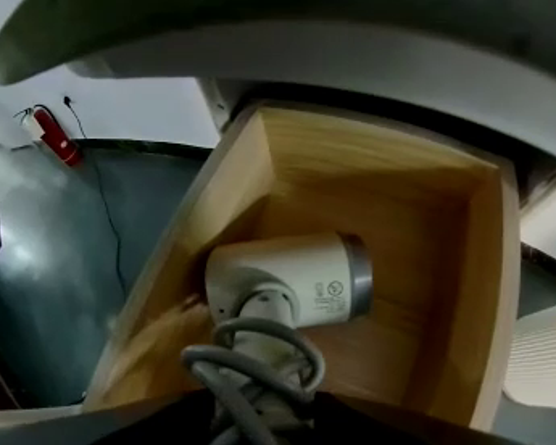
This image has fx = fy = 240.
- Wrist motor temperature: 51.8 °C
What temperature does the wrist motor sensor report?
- 51.8 °C
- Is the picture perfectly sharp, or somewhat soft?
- Somewhat soft
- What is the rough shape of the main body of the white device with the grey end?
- Cylindrical
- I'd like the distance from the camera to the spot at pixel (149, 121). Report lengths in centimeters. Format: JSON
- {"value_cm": 113.2}
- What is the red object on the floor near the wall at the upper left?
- A fire extinguisher
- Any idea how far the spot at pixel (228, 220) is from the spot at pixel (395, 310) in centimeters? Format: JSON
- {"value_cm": 17.4}
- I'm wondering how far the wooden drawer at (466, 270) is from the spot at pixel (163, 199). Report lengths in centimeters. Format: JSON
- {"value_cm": 127.2}
